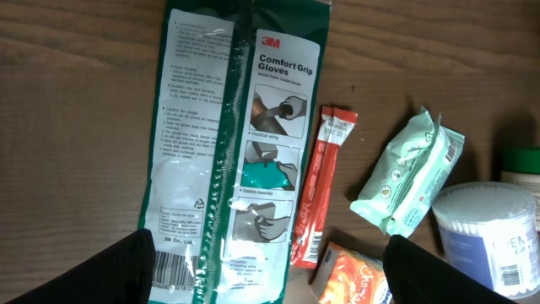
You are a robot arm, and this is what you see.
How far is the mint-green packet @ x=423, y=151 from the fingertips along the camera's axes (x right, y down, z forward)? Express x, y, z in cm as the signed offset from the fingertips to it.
(14.4, -3.5, 16.5)

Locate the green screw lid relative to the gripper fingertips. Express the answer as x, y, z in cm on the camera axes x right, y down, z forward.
(26.0, -2.8, 18.8)

